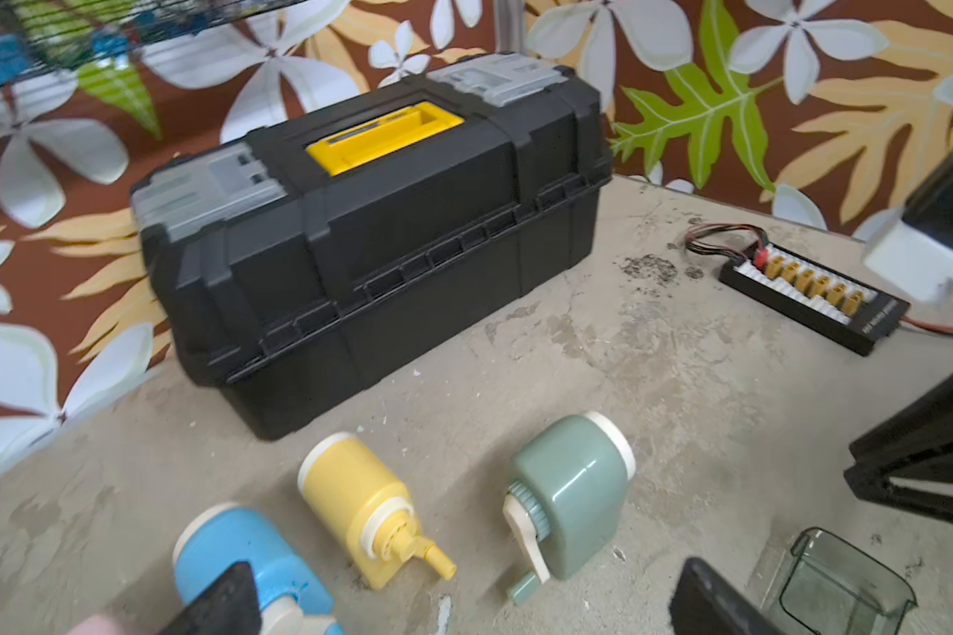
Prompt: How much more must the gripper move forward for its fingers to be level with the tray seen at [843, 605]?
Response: About 116 millimetres

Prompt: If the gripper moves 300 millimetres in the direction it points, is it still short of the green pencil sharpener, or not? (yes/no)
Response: No

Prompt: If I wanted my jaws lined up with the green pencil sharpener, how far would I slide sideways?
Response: 55 millimetres right

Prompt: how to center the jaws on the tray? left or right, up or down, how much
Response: 221 millimetres right; 181 millimetres down

